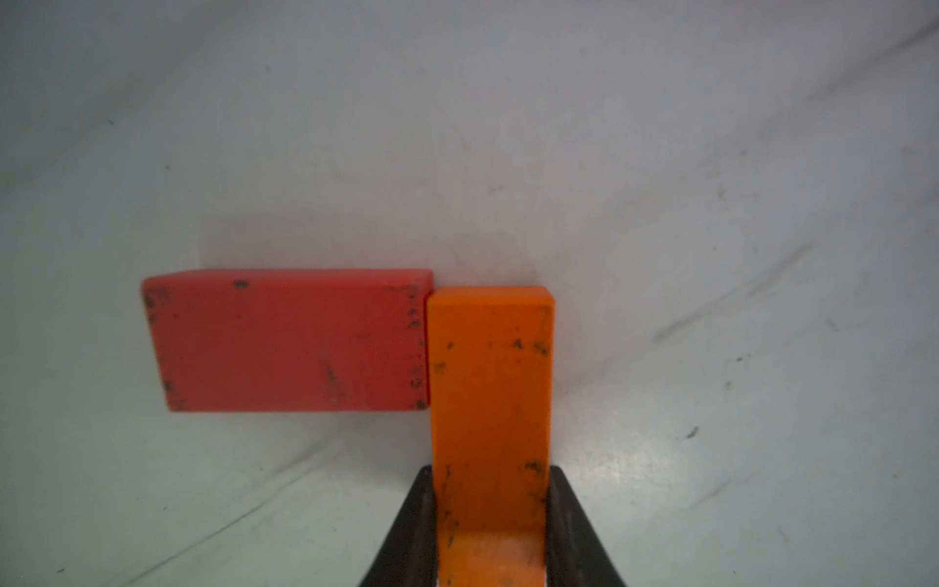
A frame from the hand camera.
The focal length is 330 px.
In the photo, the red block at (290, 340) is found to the left of the gripper.
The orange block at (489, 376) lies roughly 4 cm from the fingertips.
